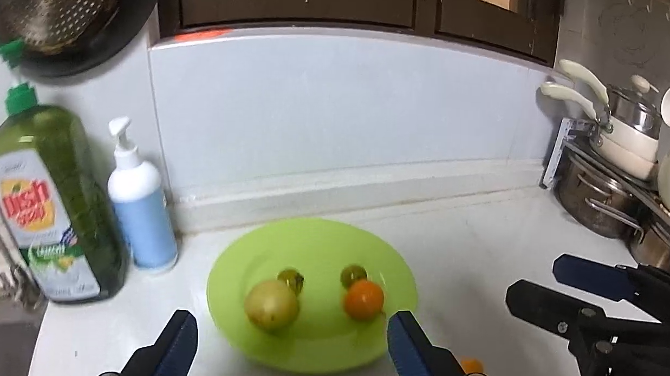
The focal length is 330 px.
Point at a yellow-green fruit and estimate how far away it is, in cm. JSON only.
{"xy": [270, 302], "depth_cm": 28.7}
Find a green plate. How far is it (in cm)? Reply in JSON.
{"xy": [324, 341], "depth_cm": 29.9}
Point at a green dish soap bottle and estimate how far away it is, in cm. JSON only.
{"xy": [59, 219], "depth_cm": 26.0}
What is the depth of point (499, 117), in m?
0.467
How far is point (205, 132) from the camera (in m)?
0.381
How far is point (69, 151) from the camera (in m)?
0.250
